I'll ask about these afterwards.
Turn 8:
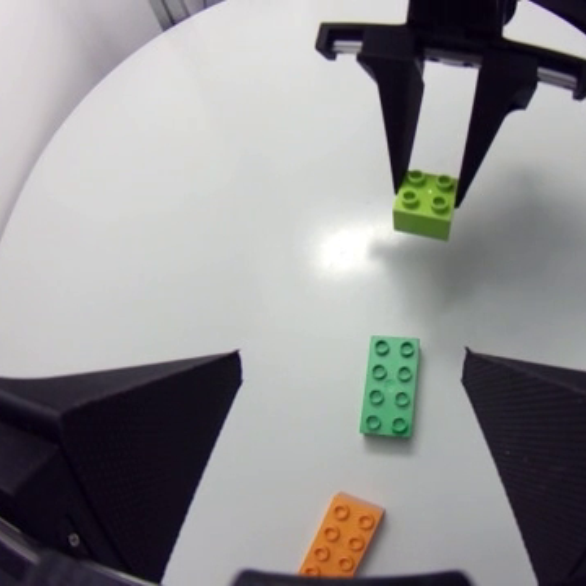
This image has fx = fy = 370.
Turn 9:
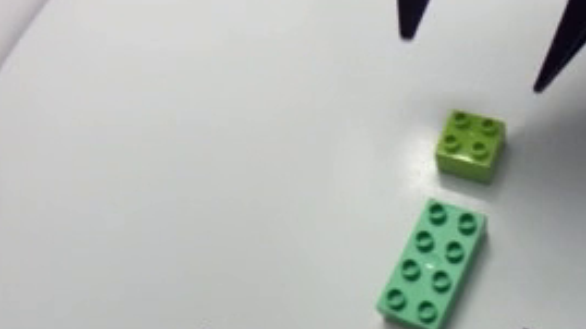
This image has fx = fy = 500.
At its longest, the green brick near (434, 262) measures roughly 6.3 cm.
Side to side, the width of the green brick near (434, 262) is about 3.4 cm.
